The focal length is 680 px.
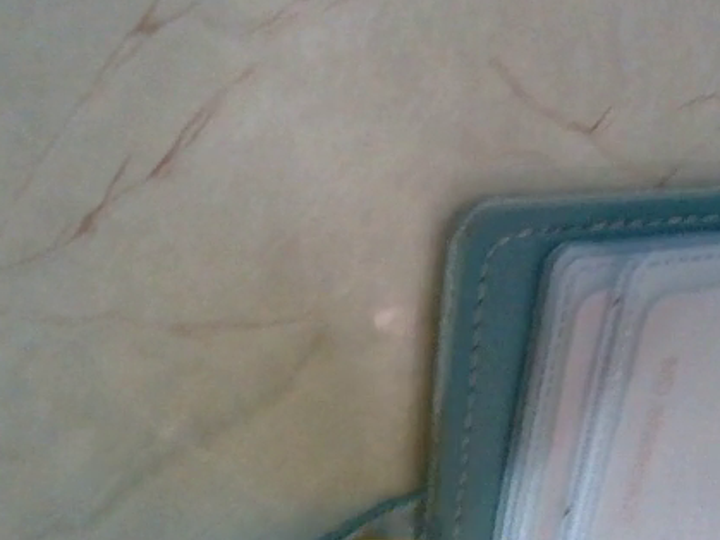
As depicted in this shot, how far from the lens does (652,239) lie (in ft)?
0.271

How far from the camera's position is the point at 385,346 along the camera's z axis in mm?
81

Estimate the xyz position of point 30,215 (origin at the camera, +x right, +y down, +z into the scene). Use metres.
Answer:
(-0.029, -0.005, 0.061)

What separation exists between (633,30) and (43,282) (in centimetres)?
6.8

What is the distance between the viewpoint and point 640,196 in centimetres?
8.4

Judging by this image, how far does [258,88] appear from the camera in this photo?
0.065 m

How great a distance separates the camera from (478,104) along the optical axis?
0.240 feet

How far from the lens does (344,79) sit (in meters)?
0.067

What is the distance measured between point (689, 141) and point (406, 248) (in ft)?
0.133

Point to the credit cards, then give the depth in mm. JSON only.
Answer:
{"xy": [703, 423], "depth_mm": 94}

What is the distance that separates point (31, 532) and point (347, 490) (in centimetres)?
3.7

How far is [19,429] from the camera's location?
68mm

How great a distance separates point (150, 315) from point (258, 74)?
26 millimetres

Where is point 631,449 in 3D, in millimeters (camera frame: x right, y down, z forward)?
(38, 25, 91)

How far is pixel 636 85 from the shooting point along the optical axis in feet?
0.261

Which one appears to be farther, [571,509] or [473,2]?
[571,509]
